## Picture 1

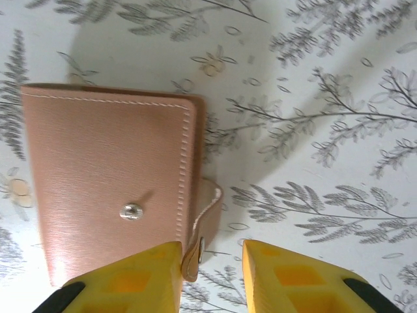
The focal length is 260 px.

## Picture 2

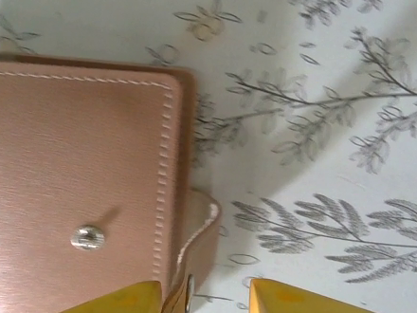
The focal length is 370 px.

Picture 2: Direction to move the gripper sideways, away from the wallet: right.
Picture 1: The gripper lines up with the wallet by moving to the left.
